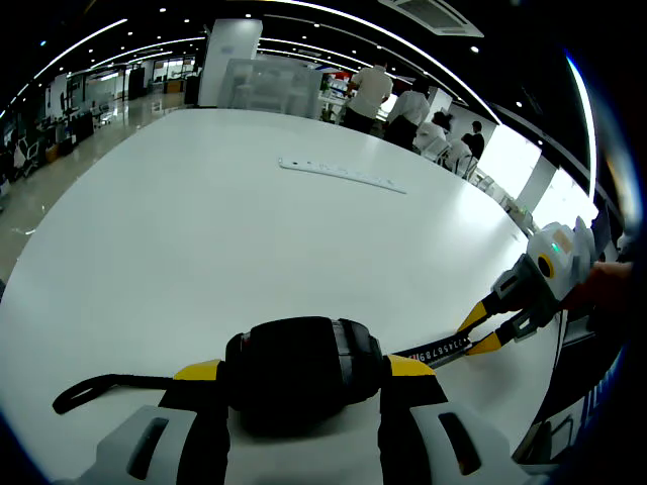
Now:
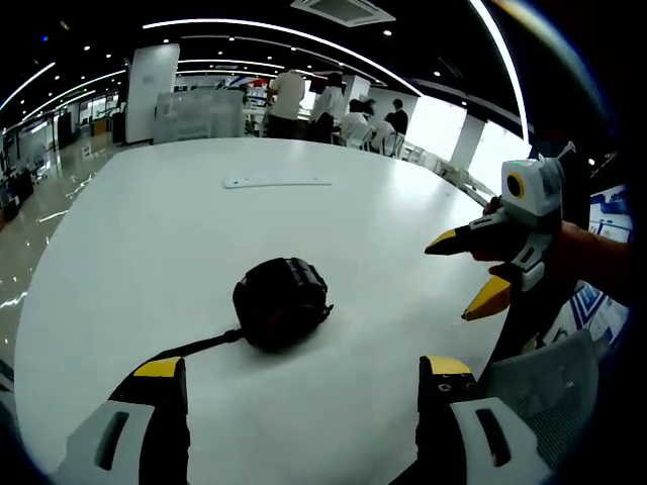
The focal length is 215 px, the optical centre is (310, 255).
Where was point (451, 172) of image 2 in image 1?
[515, 211]
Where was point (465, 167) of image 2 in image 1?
[530, 210]
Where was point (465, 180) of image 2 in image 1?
[528, 224]
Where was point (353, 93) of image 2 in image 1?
[434, 105]
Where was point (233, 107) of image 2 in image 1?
[311, 90]
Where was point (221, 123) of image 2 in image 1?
[297, 105]
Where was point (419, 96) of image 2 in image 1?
[497, 124]
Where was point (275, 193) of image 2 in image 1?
[337, 187]
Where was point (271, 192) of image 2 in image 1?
[332, 185]
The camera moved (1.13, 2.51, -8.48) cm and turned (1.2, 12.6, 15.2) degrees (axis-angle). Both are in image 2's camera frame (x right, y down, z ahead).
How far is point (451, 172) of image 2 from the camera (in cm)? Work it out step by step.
In image 1: (515, 211)
Lens distortion: too large to triangulate
Estimated depth ≈ 371.1 cm
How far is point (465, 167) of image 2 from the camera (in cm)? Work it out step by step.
In image 1: (530, 210)
Lens distortion: too large to triangulate
Estimated depth ≈ 379.7 cm
